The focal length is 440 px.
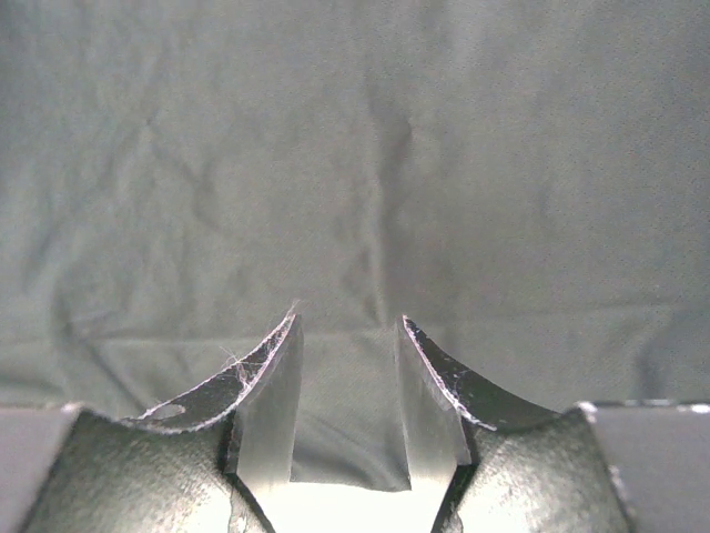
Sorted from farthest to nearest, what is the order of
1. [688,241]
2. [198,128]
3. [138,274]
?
[138,274] > [198,128] > [688,241]

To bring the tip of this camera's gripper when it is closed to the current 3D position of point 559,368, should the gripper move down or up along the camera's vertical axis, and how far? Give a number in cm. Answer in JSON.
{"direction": "down", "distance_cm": 2.8}

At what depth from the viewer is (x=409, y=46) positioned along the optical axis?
0.657 feet

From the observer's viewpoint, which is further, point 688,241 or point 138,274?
point 138,274

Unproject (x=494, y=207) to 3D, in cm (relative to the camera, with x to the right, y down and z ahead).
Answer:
(6.6, -2.8, 20.3)

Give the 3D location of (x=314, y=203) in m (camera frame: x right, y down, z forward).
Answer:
(-0.019, -0.032, 0.221)

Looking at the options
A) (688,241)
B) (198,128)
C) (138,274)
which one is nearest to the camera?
(688,241)

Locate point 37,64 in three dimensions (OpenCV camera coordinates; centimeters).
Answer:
(-17.9, -11.5, 24.3)

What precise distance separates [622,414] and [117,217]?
268 mm

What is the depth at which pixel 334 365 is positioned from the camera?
0.232 metres

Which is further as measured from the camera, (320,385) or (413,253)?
(320,385)

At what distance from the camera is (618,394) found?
20.4 centimetres

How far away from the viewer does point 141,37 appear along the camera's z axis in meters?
0.227

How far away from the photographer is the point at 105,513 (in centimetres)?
3.9

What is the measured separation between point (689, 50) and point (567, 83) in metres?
0.047

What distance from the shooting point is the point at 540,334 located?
20.7cm

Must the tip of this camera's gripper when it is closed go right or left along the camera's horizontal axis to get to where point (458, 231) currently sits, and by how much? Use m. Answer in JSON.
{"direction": "right", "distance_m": 0.053}

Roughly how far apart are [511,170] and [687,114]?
7.3cm

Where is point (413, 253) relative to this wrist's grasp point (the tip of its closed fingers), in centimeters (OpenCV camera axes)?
(3.2, -2.8, 6.6)

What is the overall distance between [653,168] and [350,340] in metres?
0.161

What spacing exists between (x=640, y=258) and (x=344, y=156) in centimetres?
14.4

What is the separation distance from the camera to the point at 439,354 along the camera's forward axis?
10.8 cm

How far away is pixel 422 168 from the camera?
0.207m

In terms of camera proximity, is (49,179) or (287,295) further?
(49,179)

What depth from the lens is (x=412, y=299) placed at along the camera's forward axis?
0.715 ft

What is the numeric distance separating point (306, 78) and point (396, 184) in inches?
2.70

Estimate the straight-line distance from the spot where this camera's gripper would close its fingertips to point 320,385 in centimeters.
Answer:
9.9
